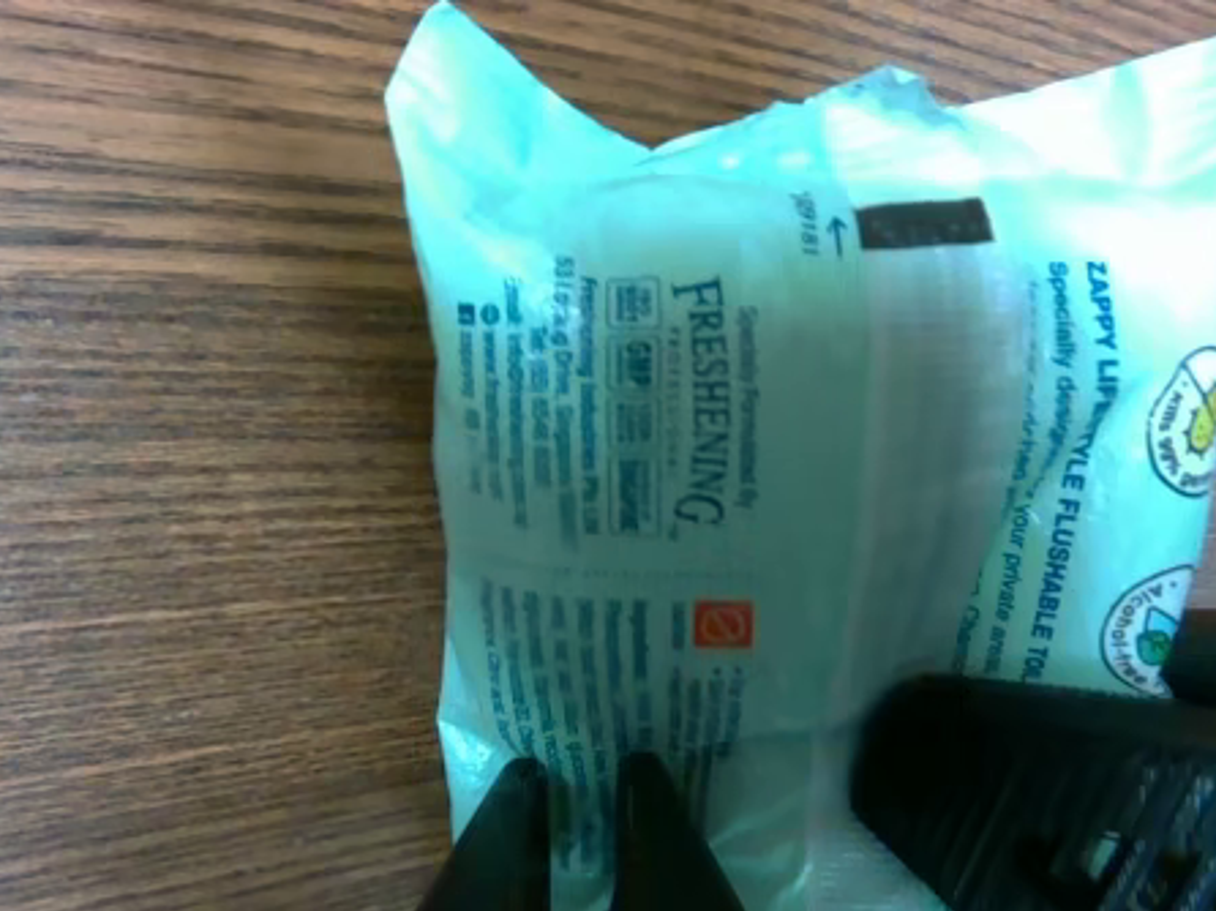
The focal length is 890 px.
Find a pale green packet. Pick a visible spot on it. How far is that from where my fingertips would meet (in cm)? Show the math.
Where the fingertips would meet: pixel (580, 805), depth ≈ 9.5 cm
Pale green packet: pixel (745, 325), depth ≈ 7.2 cm
Ahead = object depth − fingertip depth = 7.2 − 9.5 = -2.3 cm
Right of the fingertips ≈ 1.4 cm
Down from the fingertips ≈ -4.7 cm
Total distance = √(ahead² + right² + down²) = √((-2.3)² + 1.4² + (-4.7)²) = 5.4 cm
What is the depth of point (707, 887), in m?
0.066
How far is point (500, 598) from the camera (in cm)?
8.3
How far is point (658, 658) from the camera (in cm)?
8.4
